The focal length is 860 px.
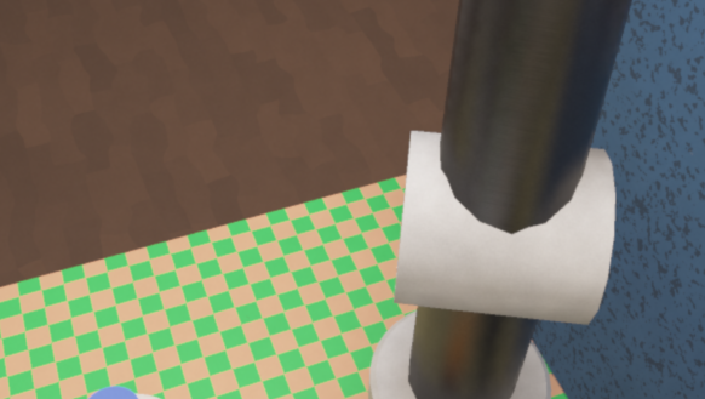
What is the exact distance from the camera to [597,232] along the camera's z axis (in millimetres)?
407

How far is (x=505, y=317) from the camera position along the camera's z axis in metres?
0.458

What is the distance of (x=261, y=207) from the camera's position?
156.2cm

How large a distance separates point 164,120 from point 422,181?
136.3cm

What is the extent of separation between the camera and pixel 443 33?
6.283 ft

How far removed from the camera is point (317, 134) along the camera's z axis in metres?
1.693

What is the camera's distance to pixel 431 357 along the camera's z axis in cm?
51.1

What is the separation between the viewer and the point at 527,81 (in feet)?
1.161

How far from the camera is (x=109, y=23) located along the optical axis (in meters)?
1.909

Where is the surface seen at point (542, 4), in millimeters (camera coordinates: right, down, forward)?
(73, -75, 330)

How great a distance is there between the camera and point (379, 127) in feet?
5.607

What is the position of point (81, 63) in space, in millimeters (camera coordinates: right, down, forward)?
(-576, -289, 1816)

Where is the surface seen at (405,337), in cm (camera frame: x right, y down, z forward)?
(3.6, 9.5, 59.0)

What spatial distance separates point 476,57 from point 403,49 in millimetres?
1539

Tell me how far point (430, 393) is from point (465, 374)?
44 mm
